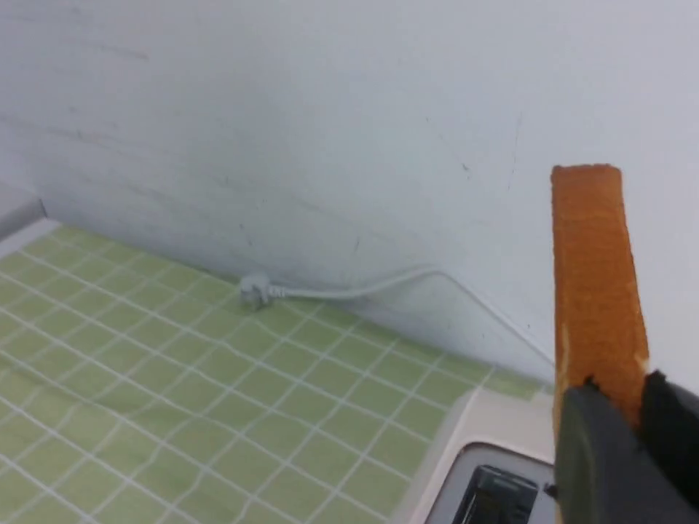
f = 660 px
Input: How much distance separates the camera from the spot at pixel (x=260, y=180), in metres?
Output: roughly 0.689 metres
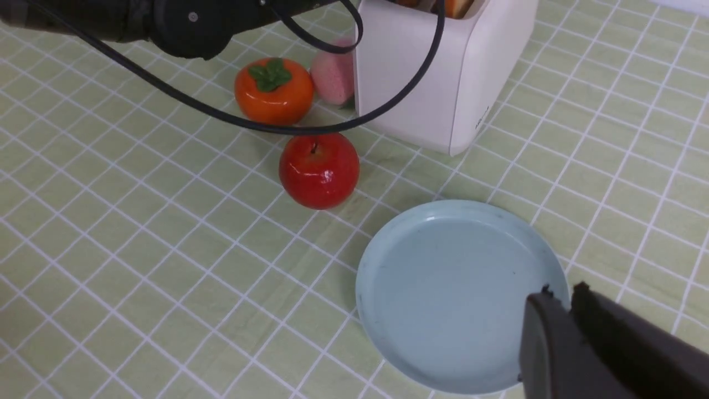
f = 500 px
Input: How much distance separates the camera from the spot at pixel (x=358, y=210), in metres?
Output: roughly 0.530 metres
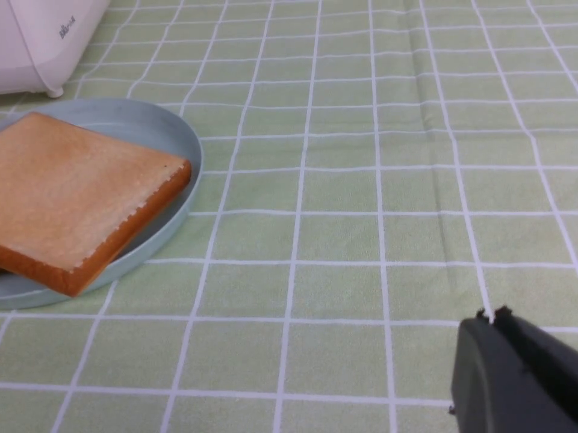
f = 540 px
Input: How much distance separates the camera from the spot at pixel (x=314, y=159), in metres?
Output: roughly 0.359 metres
